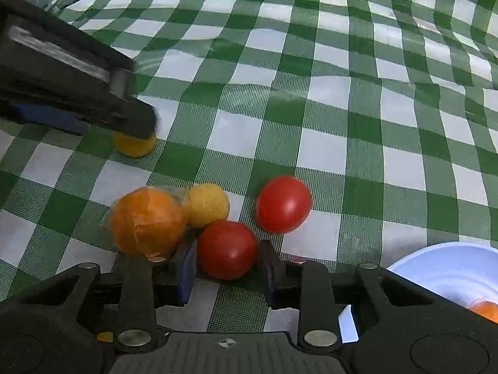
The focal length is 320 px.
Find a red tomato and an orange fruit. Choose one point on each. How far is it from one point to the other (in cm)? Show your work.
Red tomato: pixel (285, 202), depth ≈ 17.1 cm
Orange fruit: pixel (147, 221), depth ≈ 15.0 cm
Gap in the image plane ≈ 7.2 cm
Depth gap = 17.1 - 15.0 = 2.1 cm
Total distance = sqrt(gap in the image plane^2 + depth gap^2) = sqrt(7.2^2 + 2.1^2) = 7.5 cm
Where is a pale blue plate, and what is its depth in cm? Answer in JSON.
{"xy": [464, 273], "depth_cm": 14.2}
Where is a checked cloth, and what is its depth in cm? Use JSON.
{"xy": [374, 47], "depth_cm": 27.5}
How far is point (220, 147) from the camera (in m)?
0.213
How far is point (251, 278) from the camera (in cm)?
16.5
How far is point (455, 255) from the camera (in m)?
0.141
